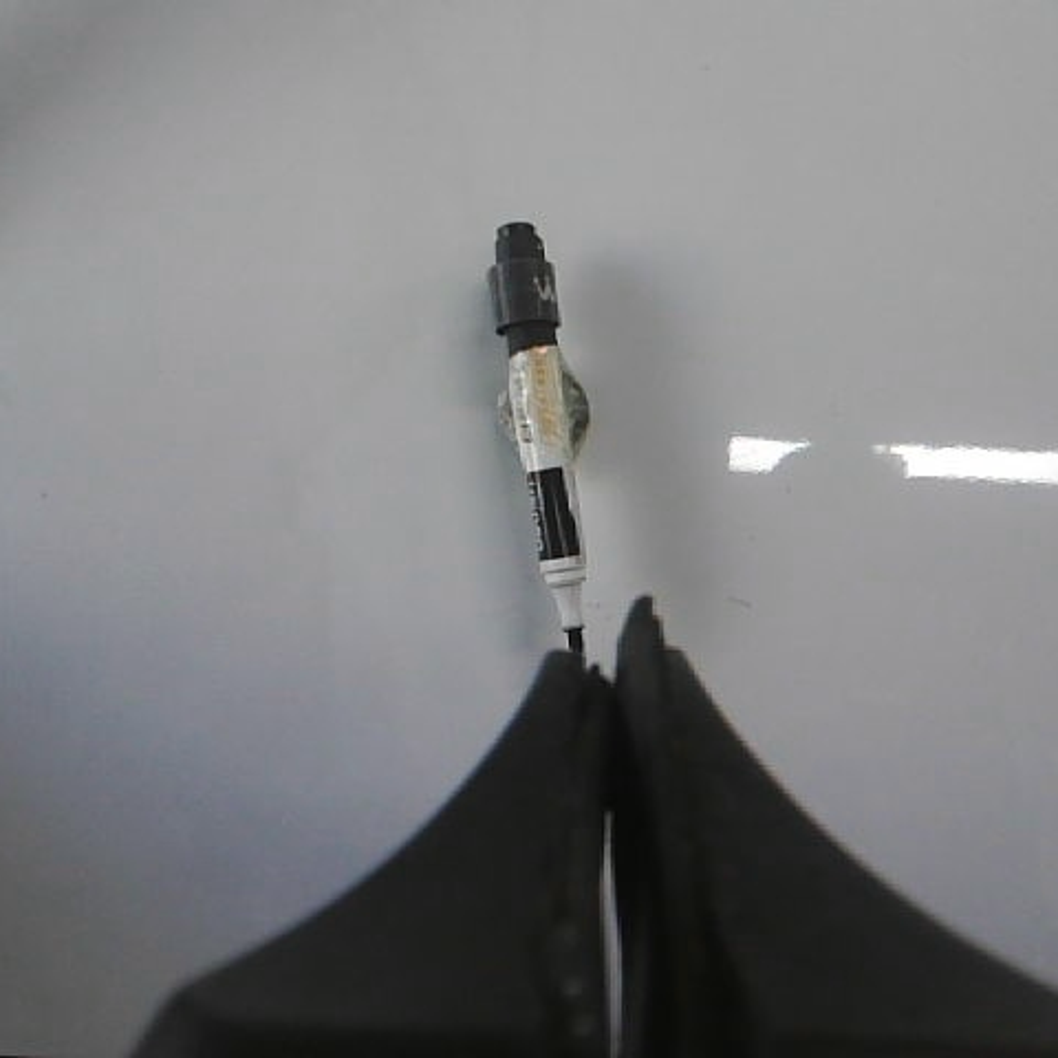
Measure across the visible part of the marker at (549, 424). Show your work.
True size ≈ 11.6 cm
Endpoints: (511, 223), (581, 587)
Apparent size = √((581 − 511)² + (587 − 223)²) = 371 px
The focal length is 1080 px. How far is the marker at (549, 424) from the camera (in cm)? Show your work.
Depth = focal length × true size / apparent size = 1080 × 11.6 / 371 = 33.8 cm
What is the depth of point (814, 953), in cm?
6.7
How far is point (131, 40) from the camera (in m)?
0.379
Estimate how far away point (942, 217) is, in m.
0.366
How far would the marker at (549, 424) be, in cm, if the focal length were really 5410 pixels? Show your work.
Depth = focal length × true size / apparent size = 5410 × 11.6 / 371 = 169.2 cm
